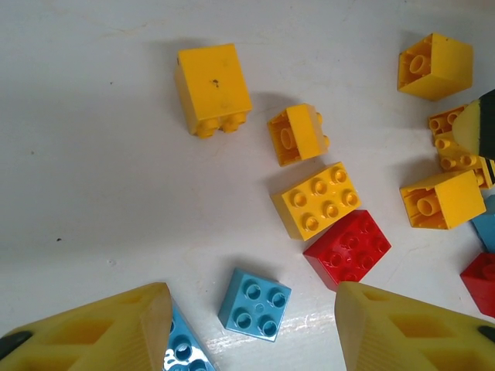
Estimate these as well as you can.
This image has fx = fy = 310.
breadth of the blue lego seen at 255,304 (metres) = 0.035
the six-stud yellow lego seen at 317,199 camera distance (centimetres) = 18.7
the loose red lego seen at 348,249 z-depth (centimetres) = 19.1
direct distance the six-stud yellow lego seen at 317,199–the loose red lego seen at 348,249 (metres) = 0.038
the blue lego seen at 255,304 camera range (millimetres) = 171
